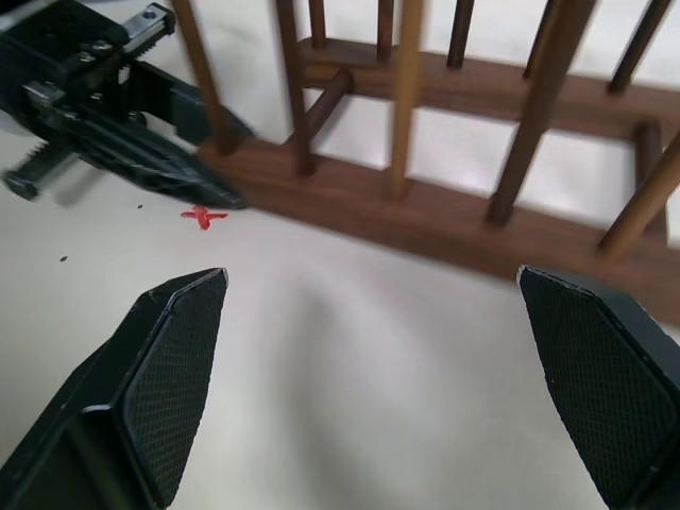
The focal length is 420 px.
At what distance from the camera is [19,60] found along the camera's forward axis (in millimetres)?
150

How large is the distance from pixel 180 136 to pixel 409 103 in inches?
5.02

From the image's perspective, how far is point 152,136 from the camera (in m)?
0.169

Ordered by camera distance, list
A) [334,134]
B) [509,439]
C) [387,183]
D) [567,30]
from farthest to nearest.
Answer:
[334,134], [387,183], [509,439], [567,30]

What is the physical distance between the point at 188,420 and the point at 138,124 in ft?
0.452

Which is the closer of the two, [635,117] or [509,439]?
[509,439]

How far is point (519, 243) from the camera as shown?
0.143 metres

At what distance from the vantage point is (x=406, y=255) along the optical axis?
161 millimetres

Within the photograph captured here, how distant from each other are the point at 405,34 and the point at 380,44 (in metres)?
0.114

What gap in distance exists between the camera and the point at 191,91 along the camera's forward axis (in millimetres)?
190

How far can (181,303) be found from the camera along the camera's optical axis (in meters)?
0.075

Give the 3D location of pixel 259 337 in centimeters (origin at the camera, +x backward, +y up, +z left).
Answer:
(-14.5, -2.8, 2.6)

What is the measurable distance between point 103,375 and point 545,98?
4.56 inches

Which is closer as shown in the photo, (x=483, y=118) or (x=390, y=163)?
(x=390, y=163)

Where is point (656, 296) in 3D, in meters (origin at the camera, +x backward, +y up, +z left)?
(-0.131, -0.013, -0.102)

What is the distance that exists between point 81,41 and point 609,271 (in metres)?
0.207

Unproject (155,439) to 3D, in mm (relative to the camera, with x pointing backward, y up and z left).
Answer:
(-64, -28, 28)

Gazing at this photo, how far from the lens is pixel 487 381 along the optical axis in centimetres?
12.9

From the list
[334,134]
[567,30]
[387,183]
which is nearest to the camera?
[567,30]

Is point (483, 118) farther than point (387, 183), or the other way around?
point (483, 118)

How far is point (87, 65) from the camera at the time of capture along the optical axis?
157 mm

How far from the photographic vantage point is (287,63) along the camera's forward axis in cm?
13.8

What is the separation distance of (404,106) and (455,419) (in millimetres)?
95
